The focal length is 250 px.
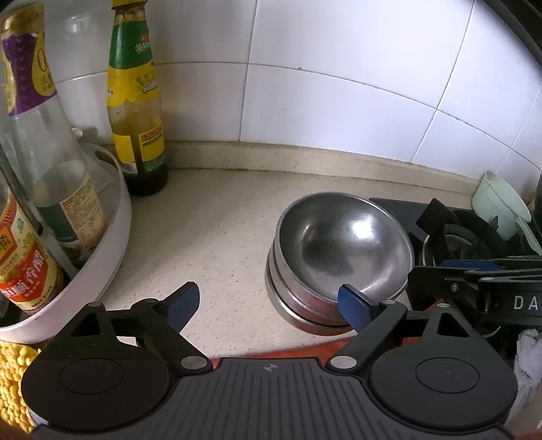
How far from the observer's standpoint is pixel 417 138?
0.37 meters

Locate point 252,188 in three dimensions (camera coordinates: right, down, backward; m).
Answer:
(-0.026, -0.056, -0.357)

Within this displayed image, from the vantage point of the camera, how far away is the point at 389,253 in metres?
0.20

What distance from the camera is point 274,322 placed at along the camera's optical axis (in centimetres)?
23.3

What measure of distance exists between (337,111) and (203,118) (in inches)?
7.61

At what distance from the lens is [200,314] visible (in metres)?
0.23

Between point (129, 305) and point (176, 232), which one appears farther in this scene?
point (176, 232)

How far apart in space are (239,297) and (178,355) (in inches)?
7.36

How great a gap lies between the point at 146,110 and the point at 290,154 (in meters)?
0.22

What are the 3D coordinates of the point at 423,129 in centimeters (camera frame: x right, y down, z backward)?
(26.7, -17.2, -35.9)

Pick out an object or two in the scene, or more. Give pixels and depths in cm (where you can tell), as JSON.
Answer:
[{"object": "pale green scoop", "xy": [501, 210]}, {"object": "green-labelled bottle", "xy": [136, 112], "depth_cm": 22.4}]

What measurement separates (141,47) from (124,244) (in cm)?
21.0

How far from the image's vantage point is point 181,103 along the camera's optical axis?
0.982ft

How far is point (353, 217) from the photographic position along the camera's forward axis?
221mm

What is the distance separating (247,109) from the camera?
322 mm

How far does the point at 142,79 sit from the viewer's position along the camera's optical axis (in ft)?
0.67

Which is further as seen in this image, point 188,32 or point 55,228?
point 188,32
